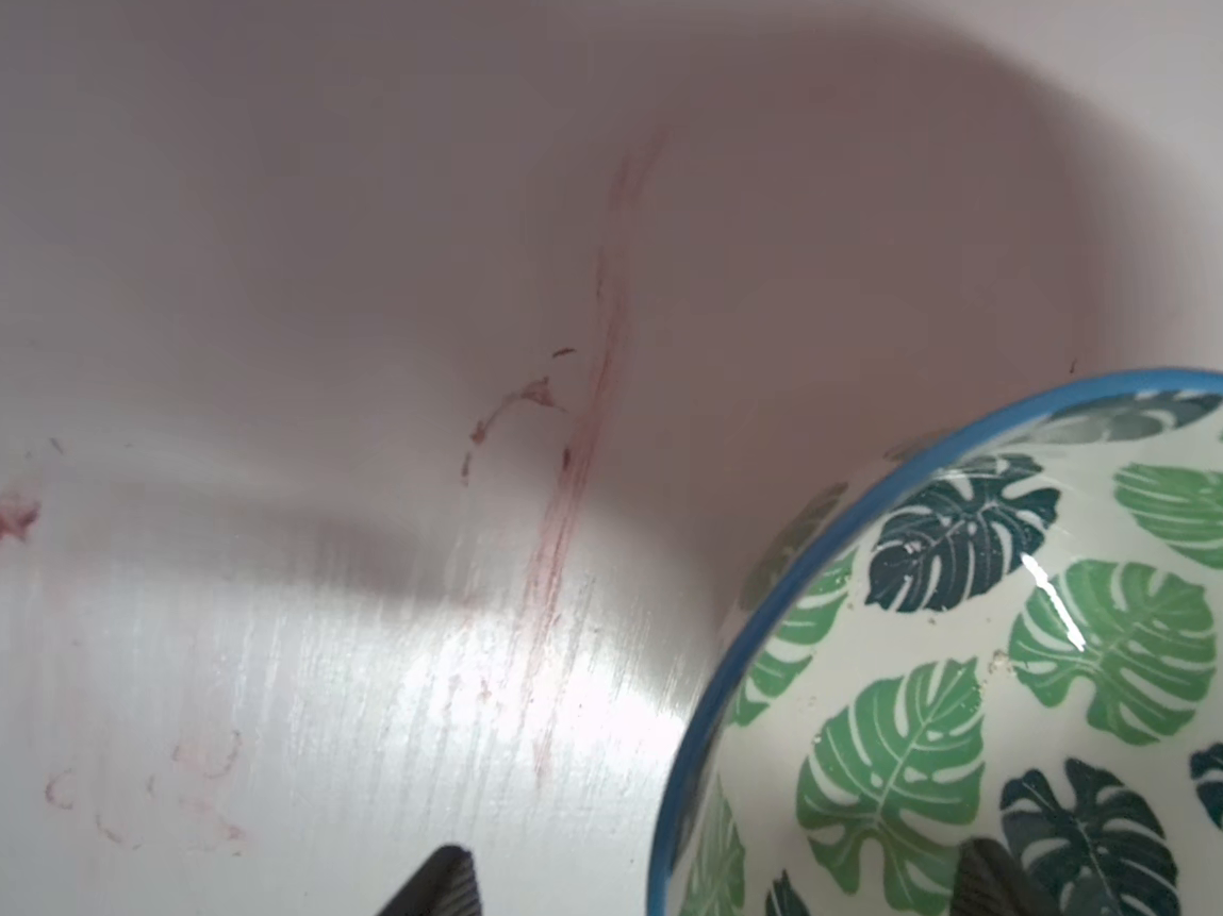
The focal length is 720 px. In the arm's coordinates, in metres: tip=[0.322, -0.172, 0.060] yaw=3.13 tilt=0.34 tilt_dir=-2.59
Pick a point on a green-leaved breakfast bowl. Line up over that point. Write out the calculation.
Green-leaved breakfast bowl: at (1087, 675)
Spot straight below the gripper: (644, 676)
Gap right in the image ≈ 0.089 m
Gap up in the image ≈ -0.005 m
Image right, in the arm's axes = (cos(yaw), sin(yaw)) = (cos(3.13), sin(3.13)) = (-1.000, 0.012)
Image up, in the arm's axes = (-sin(yaw), cos(yaw)) = (-0.012, -1.000)
Move = gap right × image right + gap up × image up = 0.089 × (-1.000, 0.012) + (-0.005) × (-0.012, -1.000) = (-0.089, 0.006) m
Goal = tip + move = (0.322, -0.172) + (-0.089, 0.006) = (0.233, -0.166) m
Distance to move = √((-0.089)² + 0.006²) = 0.089 m
Already lined up (within 0.02 m)? 0.089 ≥ 0.02, so no
